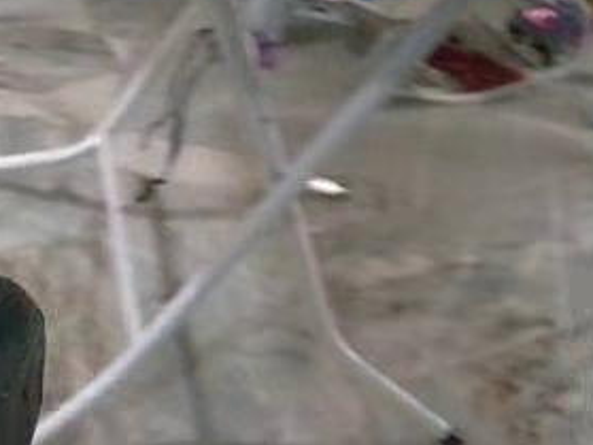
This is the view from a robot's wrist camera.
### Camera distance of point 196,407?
102.9 cm from the camera.

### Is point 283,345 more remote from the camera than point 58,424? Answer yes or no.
Yes

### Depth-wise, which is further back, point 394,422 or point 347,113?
Point 394,422 lies farther out.

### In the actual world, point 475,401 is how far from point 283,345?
My estimate is 27.0 cm.

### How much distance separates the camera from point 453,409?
It's roughly 113.4 cm from the lens.

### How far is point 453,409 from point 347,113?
It's about 53.3 cm.

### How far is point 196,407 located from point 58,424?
Looks like 20.3 cm.

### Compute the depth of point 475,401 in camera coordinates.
115.4 cm from the camera.

